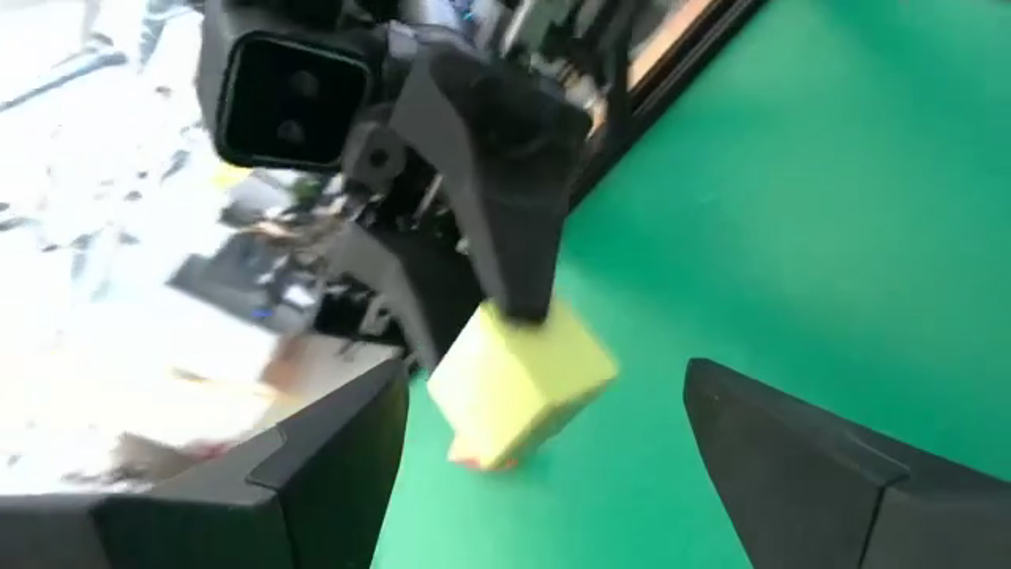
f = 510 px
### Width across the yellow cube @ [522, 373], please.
Roughly 4.7 centimeters

